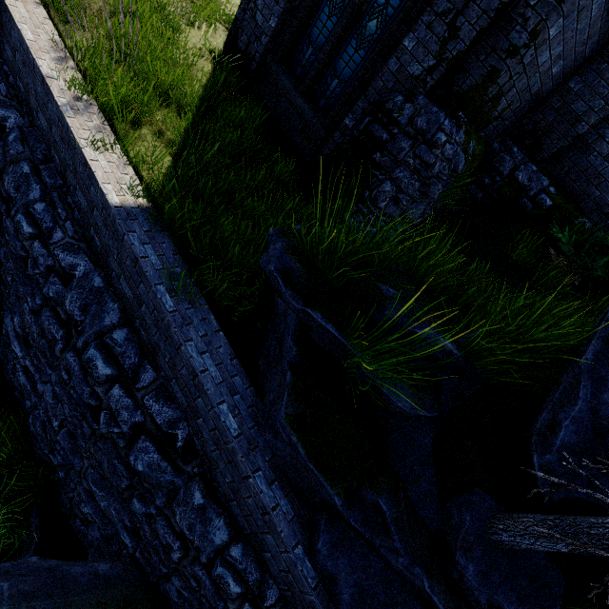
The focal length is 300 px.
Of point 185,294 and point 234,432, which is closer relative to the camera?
point 234,432

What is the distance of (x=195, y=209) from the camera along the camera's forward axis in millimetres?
3924

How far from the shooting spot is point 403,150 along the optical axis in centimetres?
527

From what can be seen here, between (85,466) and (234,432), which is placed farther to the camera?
(85,466)

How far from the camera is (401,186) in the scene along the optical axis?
213 inches

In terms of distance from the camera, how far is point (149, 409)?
3.63 metres

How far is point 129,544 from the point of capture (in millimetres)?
4086

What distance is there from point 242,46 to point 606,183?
28.2ft

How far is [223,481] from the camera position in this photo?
335cm

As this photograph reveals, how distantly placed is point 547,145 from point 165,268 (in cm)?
803

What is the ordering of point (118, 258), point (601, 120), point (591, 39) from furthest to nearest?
point (601, 120) → point (591, 39) → point (118, 258)

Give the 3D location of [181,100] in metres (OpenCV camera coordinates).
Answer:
(-2.19, -3.63, 5.42)

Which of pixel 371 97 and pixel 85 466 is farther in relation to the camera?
pixel 371 97

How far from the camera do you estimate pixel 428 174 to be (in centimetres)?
532

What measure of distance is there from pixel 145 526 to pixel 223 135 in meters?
5.91

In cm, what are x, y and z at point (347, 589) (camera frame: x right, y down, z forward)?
(39, 255, 273)

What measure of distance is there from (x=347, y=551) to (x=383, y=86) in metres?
6.85

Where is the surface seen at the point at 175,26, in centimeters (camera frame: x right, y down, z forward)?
(-275, -593, 649)

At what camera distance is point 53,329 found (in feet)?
13.7

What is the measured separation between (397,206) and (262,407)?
4338mm

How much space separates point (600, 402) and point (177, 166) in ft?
18.3

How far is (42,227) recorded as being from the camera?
13.9 ft

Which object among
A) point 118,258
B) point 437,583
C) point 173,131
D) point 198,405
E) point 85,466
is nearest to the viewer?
point 437,583
